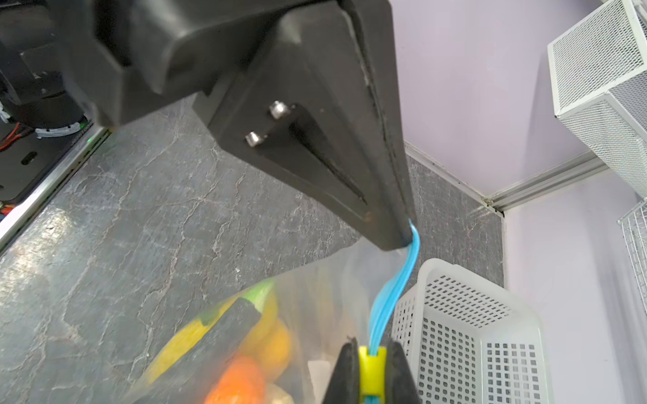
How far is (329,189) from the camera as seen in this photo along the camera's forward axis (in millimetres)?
118

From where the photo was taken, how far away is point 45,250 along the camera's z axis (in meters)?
0.340

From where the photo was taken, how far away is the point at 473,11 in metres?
0.421

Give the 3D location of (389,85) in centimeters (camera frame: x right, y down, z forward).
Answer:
(2.2, -3.6, 9.7)

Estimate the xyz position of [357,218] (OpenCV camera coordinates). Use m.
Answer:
(0.014, 0.006, 0.116)

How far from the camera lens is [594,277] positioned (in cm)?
48.6

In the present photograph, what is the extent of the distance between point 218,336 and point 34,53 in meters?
0.290

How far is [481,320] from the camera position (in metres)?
0.491

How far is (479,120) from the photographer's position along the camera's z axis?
1.869 ft

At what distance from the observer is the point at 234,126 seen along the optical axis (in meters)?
0.108

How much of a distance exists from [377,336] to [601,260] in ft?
2.046

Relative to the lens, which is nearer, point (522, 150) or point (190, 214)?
point (190, 214)

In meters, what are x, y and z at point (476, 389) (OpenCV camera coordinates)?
(0.251, 0.286, 0.480)

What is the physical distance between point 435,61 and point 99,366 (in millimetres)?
575

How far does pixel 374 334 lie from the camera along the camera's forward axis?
0.097 m

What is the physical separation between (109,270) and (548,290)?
69.4cm

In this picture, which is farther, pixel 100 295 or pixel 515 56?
pixel 515 56

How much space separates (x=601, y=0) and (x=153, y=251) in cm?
62.4

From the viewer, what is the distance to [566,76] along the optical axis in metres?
0.346

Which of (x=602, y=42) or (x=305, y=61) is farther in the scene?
(x=602, y=42)

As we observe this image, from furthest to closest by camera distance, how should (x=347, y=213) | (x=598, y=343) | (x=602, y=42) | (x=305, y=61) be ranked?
(x=598, y=343) → (x=602, y=42) → (x=347, y=213) → (x=305, y=61)

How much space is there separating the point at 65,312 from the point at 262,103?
13.57 inches

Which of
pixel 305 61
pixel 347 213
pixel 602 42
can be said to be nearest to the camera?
pixel 305 61
